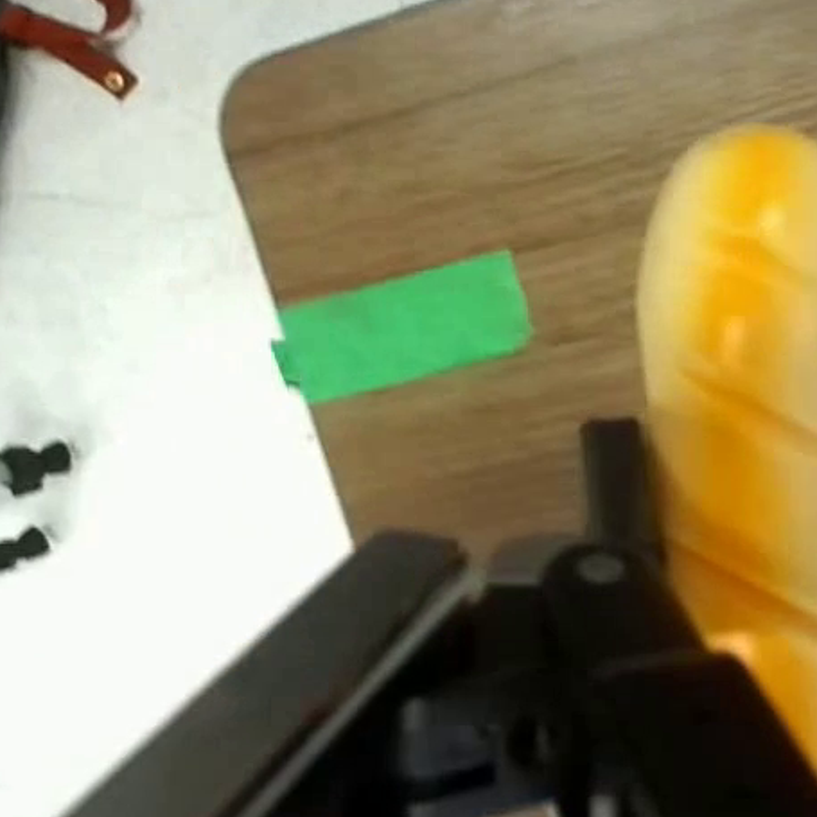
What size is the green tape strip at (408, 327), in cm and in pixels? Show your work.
True size ≈ 6.2 cm
Edge pixels: (278, 363), (523, 297)
Size in the image = √((523 − 278)² + (363 − 297)²) = 254 px
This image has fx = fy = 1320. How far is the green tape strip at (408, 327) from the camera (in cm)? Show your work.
Distance from the camera = focal length × true size / size in the image = 1320 × 6.2 / 254 = 32.2 cm
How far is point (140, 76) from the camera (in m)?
1.020
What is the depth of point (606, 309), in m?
0.302
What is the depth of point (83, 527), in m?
1.109
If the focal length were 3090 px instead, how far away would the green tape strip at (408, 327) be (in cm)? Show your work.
Distance from the camera = focal length × true size / size in the image = 3090 × 6.2 / 254 = 75.4 cm
